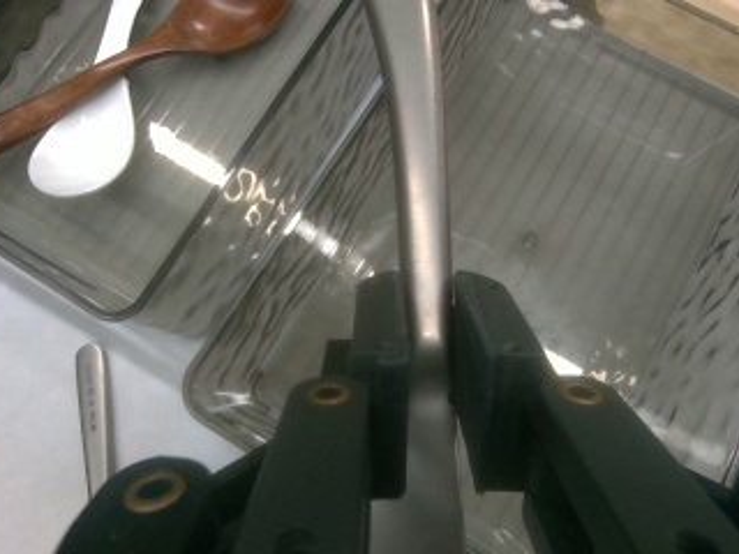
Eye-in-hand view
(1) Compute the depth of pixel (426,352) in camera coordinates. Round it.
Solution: 9 centimetres
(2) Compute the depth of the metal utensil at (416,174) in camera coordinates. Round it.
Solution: 9 centimetres
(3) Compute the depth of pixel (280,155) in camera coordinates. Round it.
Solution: 19 centimetres
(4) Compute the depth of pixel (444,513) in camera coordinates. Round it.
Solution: 9 centimetres
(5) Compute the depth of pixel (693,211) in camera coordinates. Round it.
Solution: 24 centimetres
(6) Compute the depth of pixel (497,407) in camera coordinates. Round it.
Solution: 7 centimetres
